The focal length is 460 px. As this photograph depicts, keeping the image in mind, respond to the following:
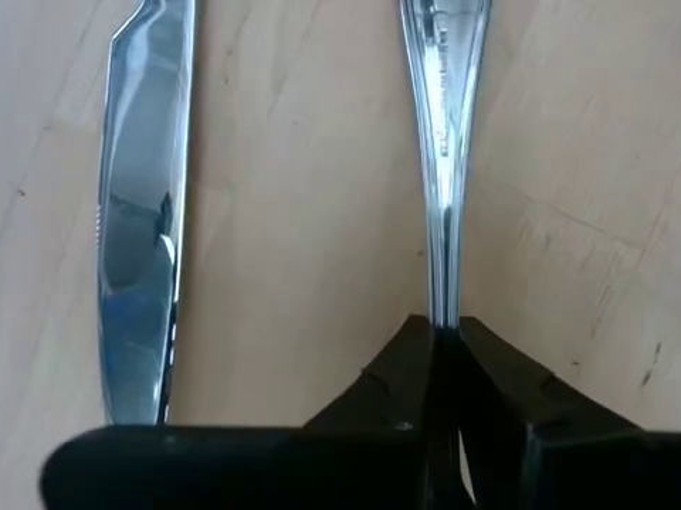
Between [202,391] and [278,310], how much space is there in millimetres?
25

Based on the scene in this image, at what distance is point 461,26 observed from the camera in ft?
0.312

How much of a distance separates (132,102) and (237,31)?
0.028 meters

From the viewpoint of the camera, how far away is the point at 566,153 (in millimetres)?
99

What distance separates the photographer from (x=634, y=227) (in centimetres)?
9.8

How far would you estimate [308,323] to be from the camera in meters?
0.105

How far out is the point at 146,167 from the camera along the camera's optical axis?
0.103 m

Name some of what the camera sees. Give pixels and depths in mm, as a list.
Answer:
- knife [139,225]: 104 mm

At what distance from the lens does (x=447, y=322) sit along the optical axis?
0.099 m

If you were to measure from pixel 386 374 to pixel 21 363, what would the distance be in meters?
0.090

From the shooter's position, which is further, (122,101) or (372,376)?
(122,101)

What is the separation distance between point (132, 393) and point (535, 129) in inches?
4.19

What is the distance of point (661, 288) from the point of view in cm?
9.7

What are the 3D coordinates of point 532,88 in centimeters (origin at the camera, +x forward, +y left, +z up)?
(9.8, -4.3, 3.7)

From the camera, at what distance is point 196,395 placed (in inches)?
4.20

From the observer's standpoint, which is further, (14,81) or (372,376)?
(14,81)

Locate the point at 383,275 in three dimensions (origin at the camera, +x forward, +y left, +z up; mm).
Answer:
(103, -10, -5)

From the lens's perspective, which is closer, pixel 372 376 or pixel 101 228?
pixel 372 376
